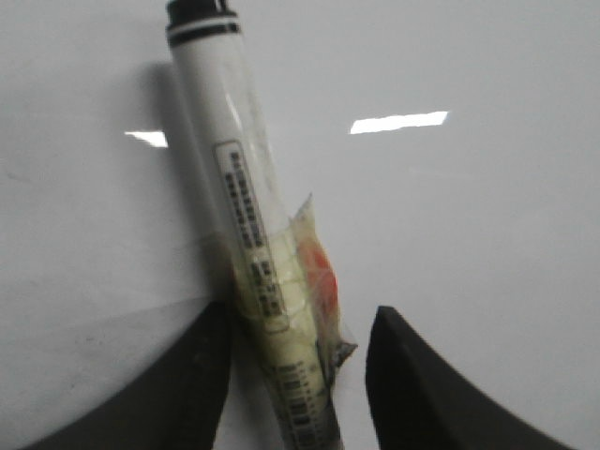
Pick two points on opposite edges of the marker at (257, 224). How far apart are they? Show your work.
Physical span ≈ 1.5 cm
Endpoints: (222, 233), (287, 217)
Span in the image = √((287 − 222)² + (233 − 217)²) = 67 px
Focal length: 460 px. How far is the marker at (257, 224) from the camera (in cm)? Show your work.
Depth = focal length × physical span / span in the image = 460 × 1.5 / 67 = 10.3 cm
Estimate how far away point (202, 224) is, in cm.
11.5
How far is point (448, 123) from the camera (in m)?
0.145
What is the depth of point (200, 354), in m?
0.086
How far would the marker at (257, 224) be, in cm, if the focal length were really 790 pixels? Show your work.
Depth = focal length × physical span / span in the image = 790 × 1.5 / 67 = 17.7 cm
